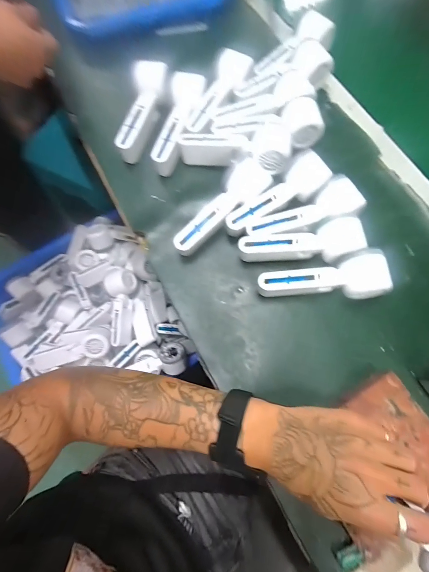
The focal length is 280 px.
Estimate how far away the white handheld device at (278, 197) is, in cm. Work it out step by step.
Endpoints: (233, 236), (322, 159)
Real span: about 16.8 cm
Span in pixels = sqrt((322 - 233)^2 + (236 - 159)^2) = 118 px
Distance = focal length * real span / span in pixels = 280 * 16.8 / 118 = 39.9 cm
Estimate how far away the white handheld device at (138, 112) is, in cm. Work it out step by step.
Endpoints: (154, 61), (127, 163)
Real span: about 16.8 cm
Span in pixels = sqrt((154 - 127)^2 + (163 - 61)^2) = 106 px
Distance = focal length * real span / span in pixels = 280 * 16.8 / 106 = 44.4 cm
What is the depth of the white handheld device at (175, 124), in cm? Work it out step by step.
Endpoints: (191, 73), (162, 176)
Real span: about 16.8 cm
Span in pixels = sqrt((191 - 162)^2 + (176 - 73)^2) = 107 px
Distance = focal length * real span / span in pixels = 280 * 16.8 / 107 = 44.0 cm
